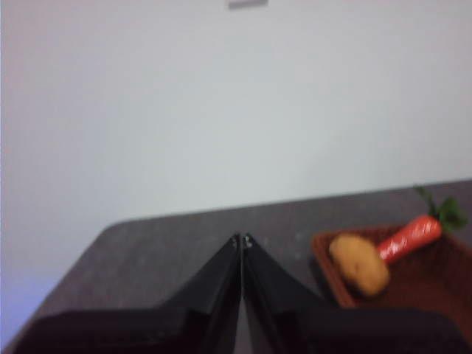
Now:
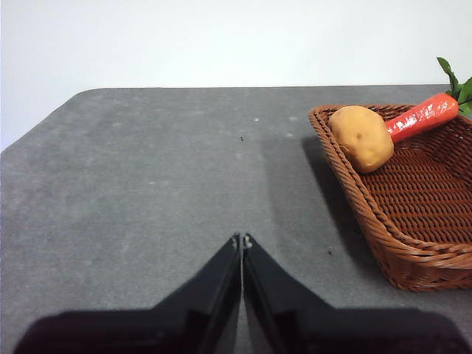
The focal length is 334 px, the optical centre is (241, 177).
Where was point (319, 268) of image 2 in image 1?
out of view
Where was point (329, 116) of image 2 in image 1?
[329, 243]
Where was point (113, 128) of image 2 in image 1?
[139, 265]
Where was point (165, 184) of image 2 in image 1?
hidden
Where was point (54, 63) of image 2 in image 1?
[86, 203]
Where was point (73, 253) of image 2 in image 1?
out of view
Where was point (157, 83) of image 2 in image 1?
[175, 211]
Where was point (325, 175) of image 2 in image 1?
[333, 300]
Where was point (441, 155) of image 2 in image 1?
[436, 271]
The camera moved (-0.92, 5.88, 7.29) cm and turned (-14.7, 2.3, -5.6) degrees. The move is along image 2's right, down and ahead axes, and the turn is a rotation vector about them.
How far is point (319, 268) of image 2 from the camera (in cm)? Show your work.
Match in image 1: out of view, so can't triangulate
Depth by eye ≈ 28.7 cm
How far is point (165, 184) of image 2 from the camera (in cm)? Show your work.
Match in image 1: hidden, so can't triangulate
Depth by eye ≈ 39.5 cm
